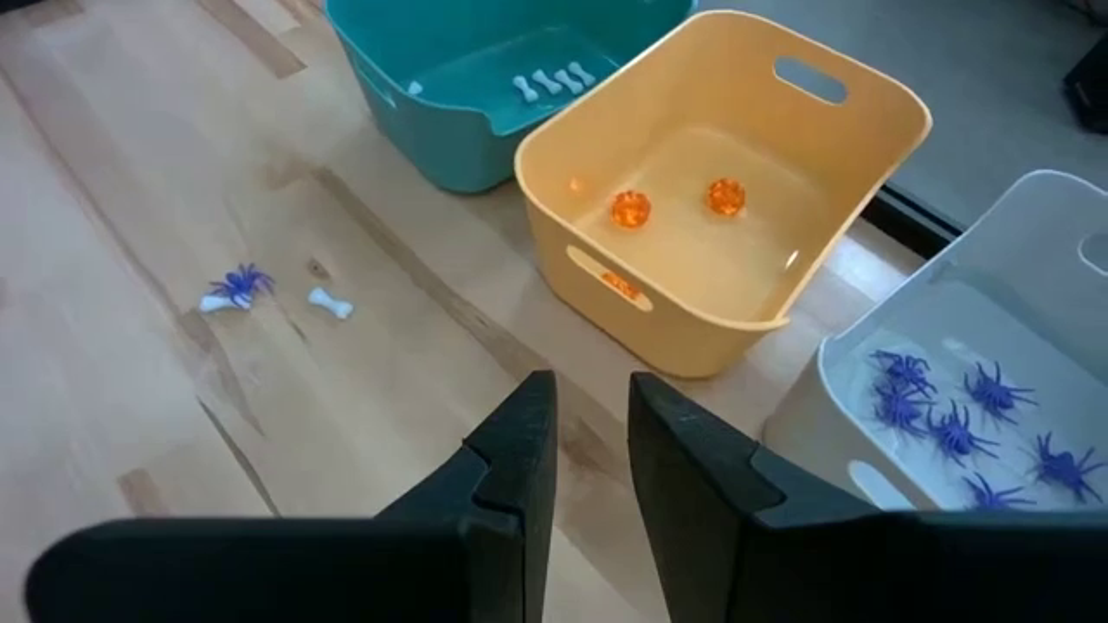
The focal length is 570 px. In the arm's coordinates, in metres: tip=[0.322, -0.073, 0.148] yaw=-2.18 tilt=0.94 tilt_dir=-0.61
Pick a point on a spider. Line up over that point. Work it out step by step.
Spider: at (1063, 469)
Where the gripper would land: (574, 555)
Error right in the image ≈ 0.235 m
Error up in the image ≈ 0.039 m
Image right, in the arm's axes = (cos(yaw), sin(yaw)) = (cos(-2.18), sin(-2.18)) = (-0.572, -0.820)
Image up, in the arm's axes = (-sin(yaw), cos(yaw)) = (0.820, -0.572)
Move = error right * image right + error up * image up = 0.235 * (-0.572, -0.820) + 0.039 * (0.820, -0.572) = (-0.102, -0.215) m
Goal = tip + move = (0.322, -0.073) + (-0.102, -0.215) = (0.220, -0.288) m
Length of the move = sqrt((-0.102)^2 + (-0.215)^2) = 0.238 m
Lined up already (within 0.02 m)? 0.238 >= 0.02, so no
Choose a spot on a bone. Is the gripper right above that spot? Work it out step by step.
Bone: at (340, 308)
Where the gripper would land: (574, 555)
Error right in the image ≈ -0.124 m
Error up in the image ≈ 0.121 m
Image right, in the arm's axes = (cos(yaw), sin(yaw)) = (cos(-2.18), sin(-2.18)) = (-0.572, -0.820)
Image up, in the arm's axes = (-sin(yaw), cos(yaw)) = (0.820, -0.572)
Move = error right * image right + error up * image up = -0.124 * (-0.572, -0.820) + 0.121 * (0.820, -0.572) = (0.170, 0.032) m
Goal = tip + move = (0.322, -0.073) + (0.170, 0.032) = (0.492, -0.041) m
Length of the move = sqrt(0.170^2 + 0.032^2) = 0.173 m
Lined up (within 0.02 m)? 0.173 >= 0.02, so no
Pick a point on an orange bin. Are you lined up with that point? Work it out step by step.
Orange bin: at (710, 113)
Where the gripper would land: (574, 555)
Error right in the image ≈ 0.095 m
Error up in the image ≈ 0.271 m
Image right, in the arm's axes = (cos(yaw), sin(yaw)) = (cos(-2.18), sin(-2.18)) = (-0.572, -0.820)
Image up, in the arm's axes = (-sin(yaw), cos(yaw)) = (0.820, -0.572)
Move = error right * image right + error up * image up = 0.095 * (-0.572, -0.820) + 0.271 * (0.820, -0.572) = (0.168, -0.233) m
Goal = tip + move = (0.322, -0.073) + (0.168, -0.233) = (0.490, -0.306) m
Length of the move = sqrt(0.168^2 + (-0.233)^2) = 0.287 m
Lined up (within 0.02 m)? 0.287 >= 0.02, so no
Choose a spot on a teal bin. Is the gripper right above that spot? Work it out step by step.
Teal bin: at (440, 52)
Where the gripper would land: (574, 555)
Error right in the image ≈ -0.090 m
Error up in the image ≈ 0.328 m
Image right, in the arm's axes = (cos(yaw), sin(yaw)) = (cos(-2.18), sin(-2.18)) = (-0.572, -0.820)
Image up, in the arm's axes = (-sin(yaw), cos(yaw)) = (0.820, -0.572)
Move = error right * image right + error up * image up = -0.090 * (-0.572, -0.820) + 0.328 * (0.820, -0.572) = (0.320, -0.114) m
Goal = tip + move = (0.322, -0.073) + (0.320, -0.114) = (0.642, -0.187) m
Length of the move = sqrt(0.320^2 + (-0.114)^2) = 0.340 m
Lined up (within 0.02 m)? 0.340 >= 0.02, so no
